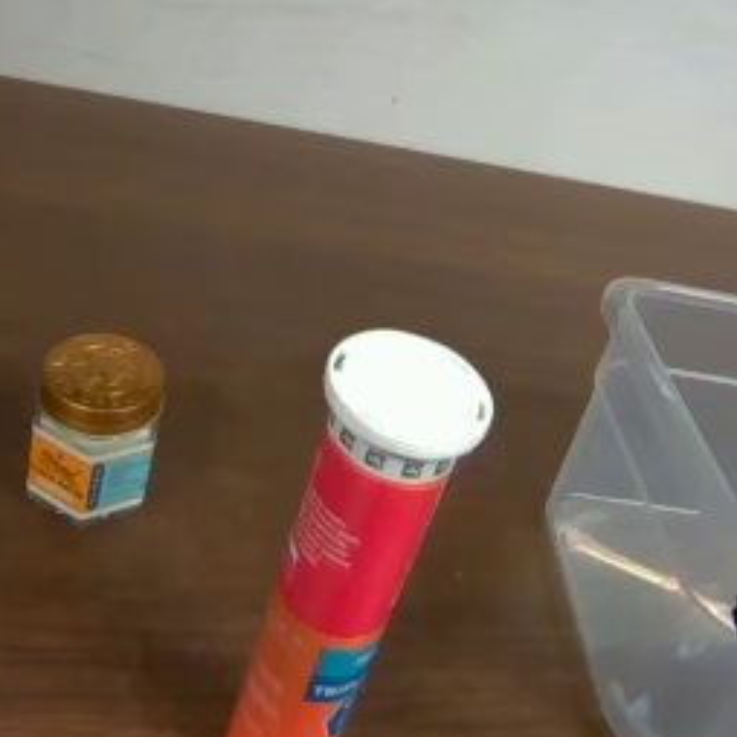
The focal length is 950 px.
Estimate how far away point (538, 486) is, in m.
0.384
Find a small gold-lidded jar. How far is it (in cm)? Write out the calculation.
Pixel: (103, 369)
Edge pixels: (79, 521), (111, 335)
Span in the image = √((111 - 79)² + (521 - 335)²) = 189 px
Physical span ≈ 6.2 cm
Distance from the camera = focal length × physical span / span in the image = 950 × 6.2 / 189 = 31.2 cm
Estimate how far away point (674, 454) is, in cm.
26.5
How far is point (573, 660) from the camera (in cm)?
31.2
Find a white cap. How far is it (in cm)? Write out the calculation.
Pixel: (404, 393)
Edge pixels: (326, 367), (488, 421)
Span in the image = √((488 - 326)² + (421 - 367)²) = 171 px
Physical span ≈ 3.3 cm
Distance from the camera = focal length × physical span / span in the image = 950 × 3.3 / 171 = 18.3 cm
